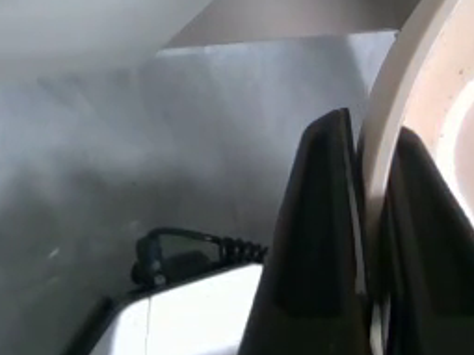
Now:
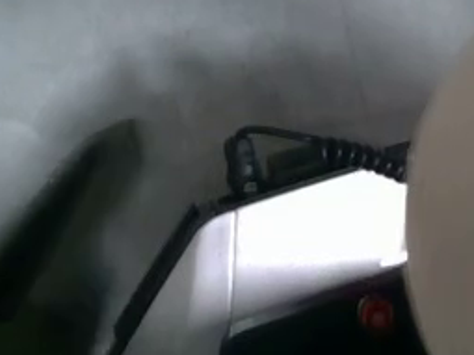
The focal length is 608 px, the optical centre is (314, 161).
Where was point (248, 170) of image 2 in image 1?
[156, 265]
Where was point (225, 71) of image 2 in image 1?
[117, 186]
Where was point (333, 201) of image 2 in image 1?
[230, 290]
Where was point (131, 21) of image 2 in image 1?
[33, 138]
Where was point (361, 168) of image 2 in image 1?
[253, 262]
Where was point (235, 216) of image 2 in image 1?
[148, 303]
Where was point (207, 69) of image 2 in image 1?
[100, 183]
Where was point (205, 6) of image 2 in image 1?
[103, 129]
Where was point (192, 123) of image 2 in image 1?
[83, 232]
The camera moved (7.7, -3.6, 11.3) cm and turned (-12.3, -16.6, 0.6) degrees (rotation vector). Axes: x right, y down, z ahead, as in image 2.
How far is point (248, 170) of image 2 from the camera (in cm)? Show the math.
Same point in image 1: (156, 265)
Lens distortion: small
With the camera's turn undone = (156, 265) rotated by (12.3, 16.6, -0.6) degrees = (337, 132)
Shift in x = 337 - 248 = 89 px
Pixels from centre = 337 - 314 = 23 px
Depth = (focal length × move right - pixels from centre × move ahead) / shift = (608 × 7.7 - 23 × 11.3) / 89 = (4681.6 - 259.9) / 89 = 4421.7 / 89 = 49.7 cm
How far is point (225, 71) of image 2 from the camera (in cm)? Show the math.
Same point in image 1: (117, 186)
Lens distortion: small
With the camera's turn undone = (117, 186) rotated by (12.3, 16.6, -0.6) degrees = (298, 57)
Shift in x = 298 - 225 = 73 px
Pixels from centre = 298 - 314 = -16 px
Depth = (focal length × move right - pixels from centre × move ahead) / shift = (608 × 7.7 - (-16) × 11.3) / 73 = (4681.6 - (-180.8)) / 73 = 4862.4 / 73 = 66.6 cm
